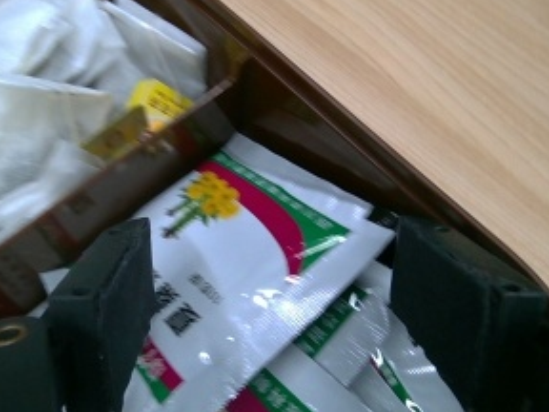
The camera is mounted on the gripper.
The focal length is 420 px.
estimated depth of the white sachet near x=244, y=245: 112 millimetres
